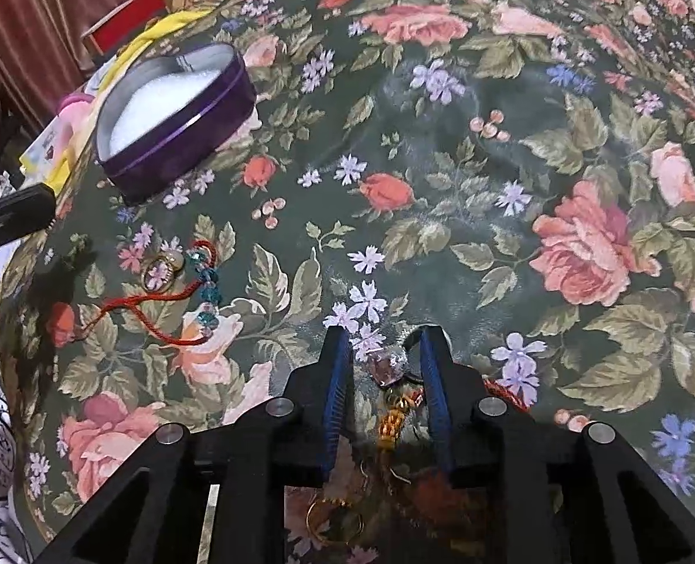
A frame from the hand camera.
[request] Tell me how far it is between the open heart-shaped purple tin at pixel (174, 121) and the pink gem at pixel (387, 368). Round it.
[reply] They're about 15 centimetres apart.
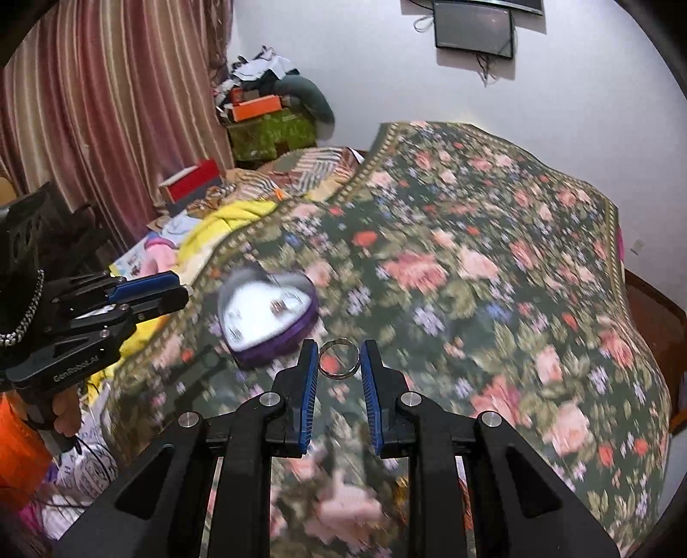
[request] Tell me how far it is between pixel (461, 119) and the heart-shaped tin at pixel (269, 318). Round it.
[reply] They're about 146 centimetres apart.
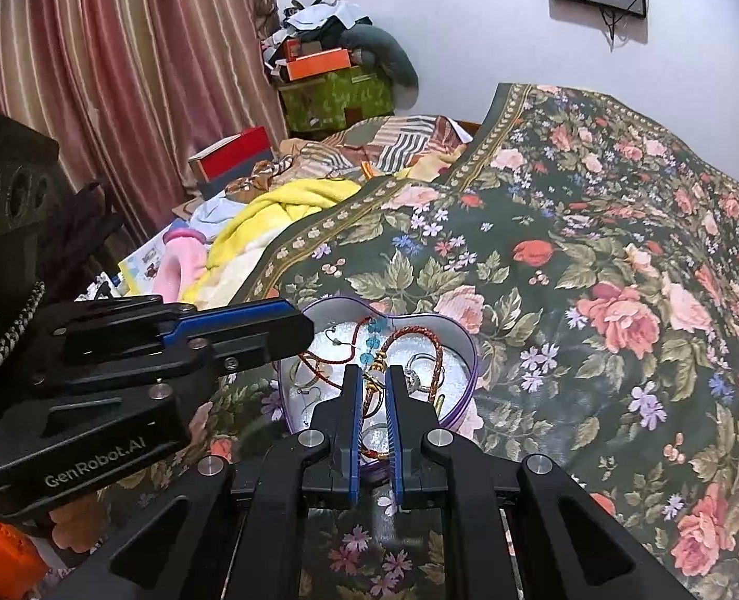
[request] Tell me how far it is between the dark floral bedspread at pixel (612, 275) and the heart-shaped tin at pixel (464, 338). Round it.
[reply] They're about 13 centimetres apart.
